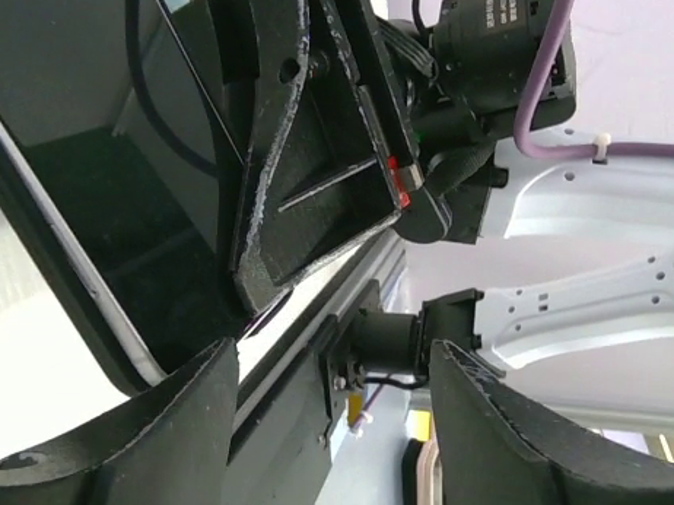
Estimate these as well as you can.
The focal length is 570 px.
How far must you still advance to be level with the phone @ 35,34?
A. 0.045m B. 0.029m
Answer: A. 0.045m
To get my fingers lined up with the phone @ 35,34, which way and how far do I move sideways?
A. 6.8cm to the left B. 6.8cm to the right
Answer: A. 6.8cm to the left
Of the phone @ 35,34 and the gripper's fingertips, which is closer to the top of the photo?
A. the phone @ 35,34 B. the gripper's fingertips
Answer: A. the phone @ 35,34
